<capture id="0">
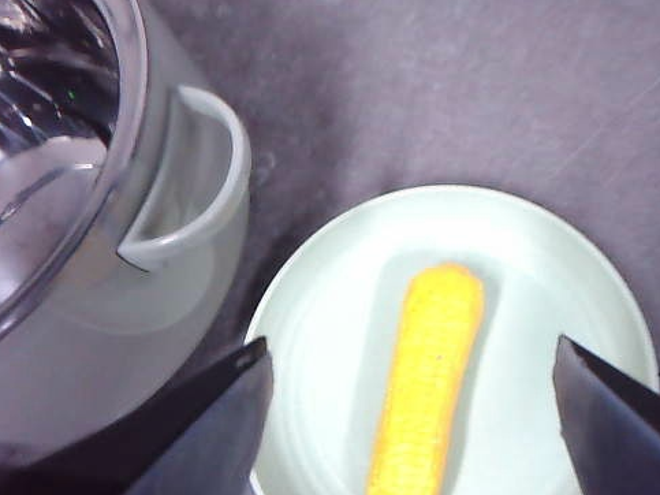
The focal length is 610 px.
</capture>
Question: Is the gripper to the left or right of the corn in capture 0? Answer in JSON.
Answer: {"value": "left"}

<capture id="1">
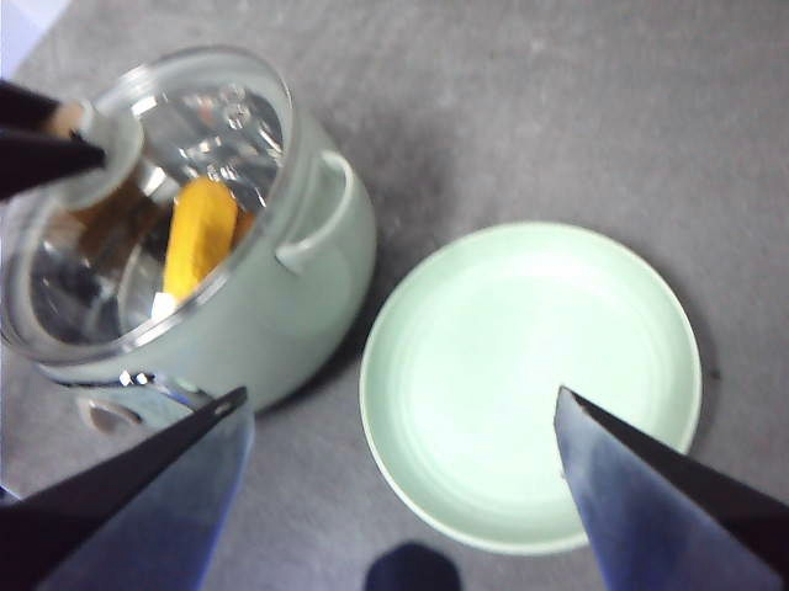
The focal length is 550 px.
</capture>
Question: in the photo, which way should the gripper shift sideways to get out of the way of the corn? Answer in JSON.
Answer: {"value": "right"}

